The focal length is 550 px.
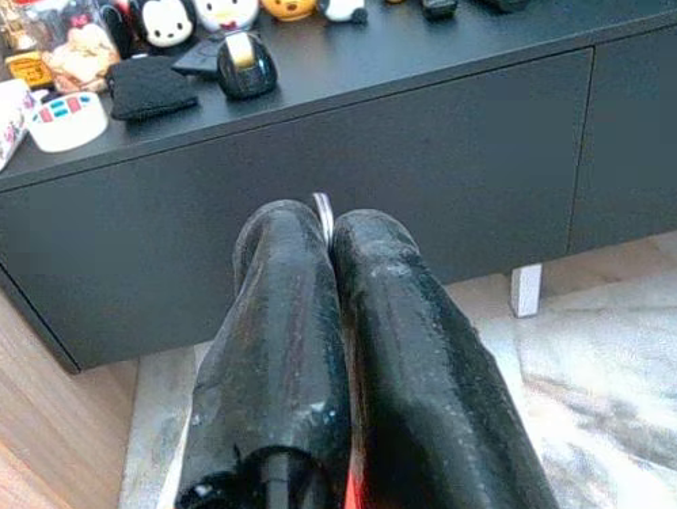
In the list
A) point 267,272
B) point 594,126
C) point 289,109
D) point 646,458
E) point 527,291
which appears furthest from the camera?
point 527,291

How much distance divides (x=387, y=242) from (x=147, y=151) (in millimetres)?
607

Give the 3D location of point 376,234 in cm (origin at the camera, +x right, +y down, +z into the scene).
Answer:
(0.5, -0.3, 8.3)

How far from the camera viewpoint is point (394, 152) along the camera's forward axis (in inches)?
26.81

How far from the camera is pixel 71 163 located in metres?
0.620

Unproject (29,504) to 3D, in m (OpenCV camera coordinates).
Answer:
(-0.434, 0.350, 0.750)

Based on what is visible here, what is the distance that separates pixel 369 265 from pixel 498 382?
2.2cm

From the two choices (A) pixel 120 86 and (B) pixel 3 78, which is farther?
(B) pixel 3 78

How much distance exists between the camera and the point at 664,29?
64.1cm

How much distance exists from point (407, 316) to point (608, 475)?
2.967 ft

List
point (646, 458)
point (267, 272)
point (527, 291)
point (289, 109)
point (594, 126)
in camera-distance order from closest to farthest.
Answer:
point (267, 272) → point (289, 109) → point (594, 126) → point (646, 458) → point (527, 291)

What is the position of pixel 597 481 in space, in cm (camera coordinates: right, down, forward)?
(37.5, 32.9, 81.9)

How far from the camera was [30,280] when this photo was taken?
70.9 centimetres

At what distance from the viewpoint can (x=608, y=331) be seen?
0.993 m

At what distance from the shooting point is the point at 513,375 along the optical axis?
0.965 metres

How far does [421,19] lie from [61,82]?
0.513 m

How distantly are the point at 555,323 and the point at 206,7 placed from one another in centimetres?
80.7

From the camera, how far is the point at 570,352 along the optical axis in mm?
978

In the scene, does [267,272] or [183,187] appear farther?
[183,187]

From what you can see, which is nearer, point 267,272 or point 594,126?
point 267,272

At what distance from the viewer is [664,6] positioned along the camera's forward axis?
0.639m

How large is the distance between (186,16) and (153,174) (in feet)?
1.064

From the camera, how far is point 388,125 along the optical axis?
25.89 inches
